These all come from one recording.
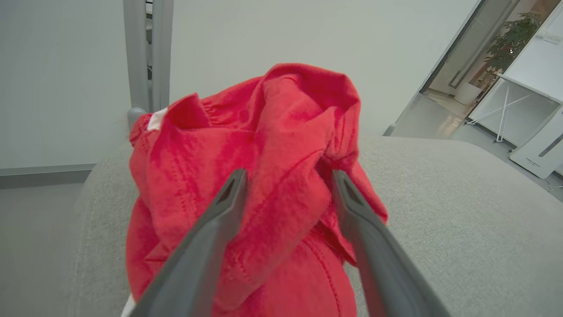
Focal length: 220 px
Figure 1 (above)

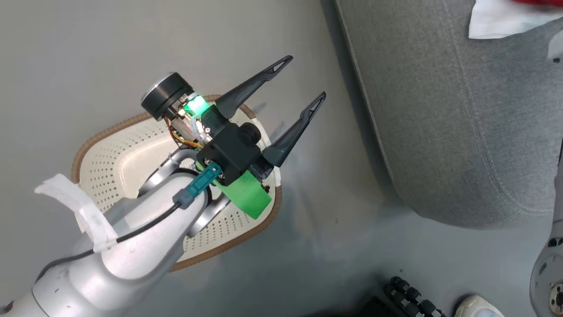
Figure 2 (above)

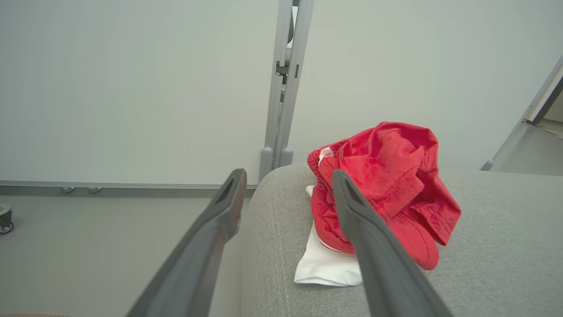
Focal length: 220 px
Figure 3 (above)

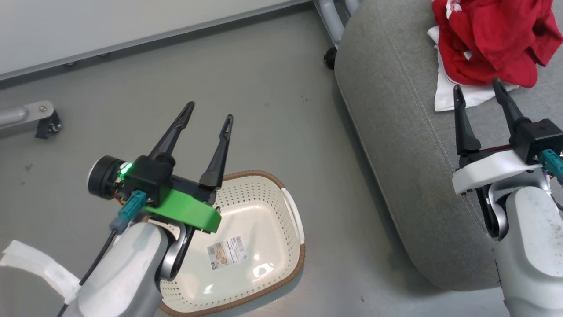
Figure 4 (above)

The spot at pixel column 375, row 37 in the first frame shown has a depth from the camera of 0.6 m.
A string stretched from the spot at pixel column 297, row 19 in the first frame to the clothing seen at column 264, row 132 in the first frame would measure 0.5 m.
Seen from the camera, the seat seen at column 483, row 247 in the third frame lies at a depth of 0.3 m.
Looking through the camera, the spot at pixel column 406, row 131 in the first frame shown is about 1.9 m away.
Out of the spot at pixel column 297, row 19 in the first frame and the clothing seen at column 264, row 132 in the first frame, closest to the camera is the clothing seen at column 264, row 132 in the first frame.
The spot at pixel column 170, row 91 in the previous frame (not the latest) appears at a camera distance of 0.6 m.
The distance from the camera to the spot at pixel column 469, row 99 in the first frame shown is 3.7 m.
